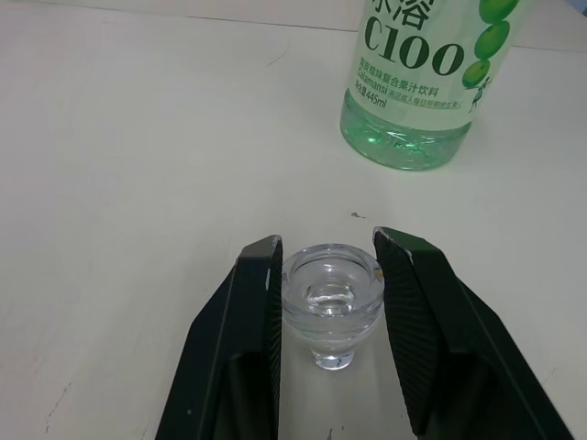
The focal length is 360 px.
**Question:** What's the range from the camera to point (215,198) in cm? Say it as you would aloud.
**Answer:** fourteen centimetres

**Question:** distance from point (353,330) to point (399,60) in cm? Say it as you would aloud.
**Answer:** ten centimetres

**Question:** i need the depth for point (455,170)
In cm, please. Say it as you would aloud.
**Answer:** seventeen centimetres

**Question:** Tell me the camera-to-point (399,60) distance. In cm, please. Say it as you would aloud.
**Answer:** thirteen centimetres

